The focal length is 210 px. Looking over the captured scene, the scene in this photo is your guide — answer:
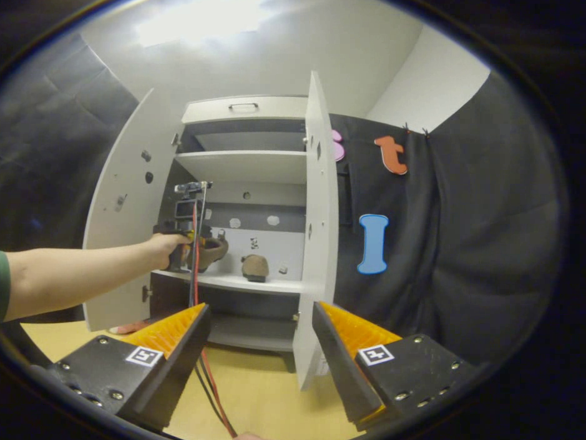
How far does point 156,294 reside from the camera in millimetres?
506

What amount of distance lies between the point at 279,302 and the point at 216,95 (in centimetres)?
228.2

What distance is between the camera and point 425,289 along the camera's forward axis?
87.8cm

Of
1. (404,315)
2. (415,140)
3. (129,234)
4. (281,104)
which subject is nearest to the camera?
(129,234)

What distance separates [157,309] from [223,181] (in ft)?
2.18

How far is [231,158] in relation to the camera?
63.3 cm

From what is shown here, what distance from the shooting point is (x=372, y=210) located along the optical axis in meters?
0.93

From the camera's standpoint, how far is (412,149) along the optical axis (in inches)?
39.79

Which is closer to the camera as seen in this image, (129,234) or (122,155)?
(122,155)

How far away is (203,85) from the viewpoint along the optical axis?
58.56 inches

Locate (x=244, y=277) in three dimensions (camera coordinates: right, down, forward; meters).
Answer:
(-0.161, 0.224, 0.637)

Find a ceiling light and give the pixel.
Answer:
(198, 19)

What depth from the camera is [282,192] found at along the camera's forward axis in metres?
0.85

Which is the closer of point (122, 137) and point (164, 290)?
point (122, 137)

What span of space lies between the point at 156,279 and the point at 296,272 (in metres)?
0.53

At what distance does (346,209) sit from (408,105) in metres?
1.36

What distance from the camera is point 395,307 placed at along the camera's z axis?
2.813 ft

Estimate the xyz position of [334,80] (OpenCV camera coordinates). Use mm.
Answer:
(511, -1624, 1567)
